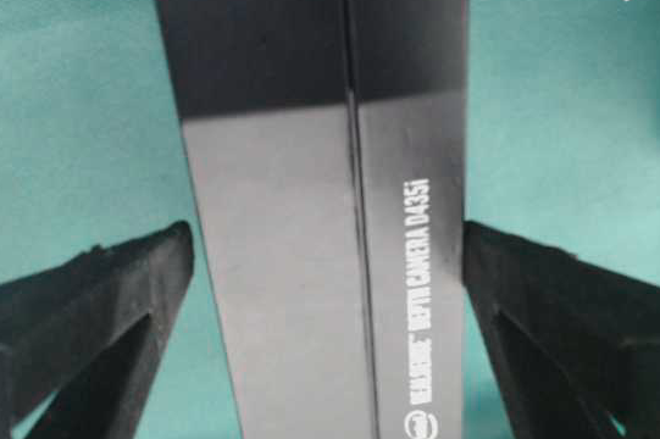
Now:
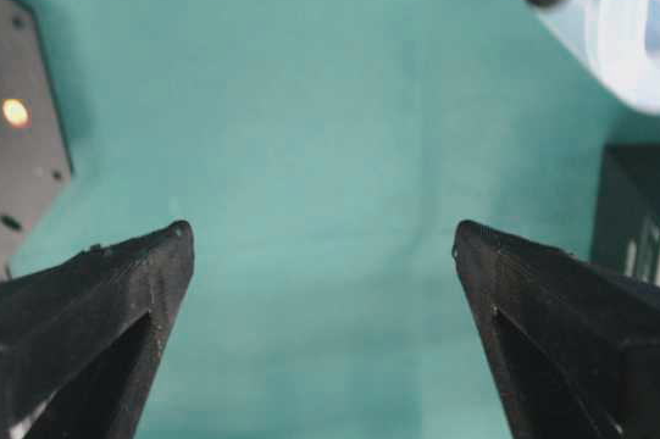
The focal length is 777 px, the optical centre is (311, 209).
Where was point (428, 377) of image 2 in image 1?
hidden
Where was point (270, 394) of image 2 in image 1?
out of view
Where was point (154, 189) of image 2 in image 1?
out of view
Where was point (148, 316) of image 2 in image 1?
on the gripper
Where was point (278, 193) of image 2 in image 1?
out of view
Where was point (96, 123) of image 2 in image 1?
out of view
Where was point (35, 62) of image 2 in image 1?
out of view
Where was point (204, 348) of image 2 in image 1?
out of view
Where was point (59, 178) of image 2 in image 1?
out of view
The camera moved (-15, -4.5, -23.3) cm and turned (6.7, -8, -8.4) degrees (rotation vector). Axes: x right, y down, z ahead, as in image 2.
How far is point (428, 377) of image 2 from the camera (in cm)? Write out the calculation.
Match in image 1: hidden, so can't triangulate
Depth ≈ 49.8 cm
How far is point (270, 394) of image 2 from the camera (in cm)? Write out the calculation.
Match in image 1: out of view, so can't triangulate
Depth ≈ 50.3 cm
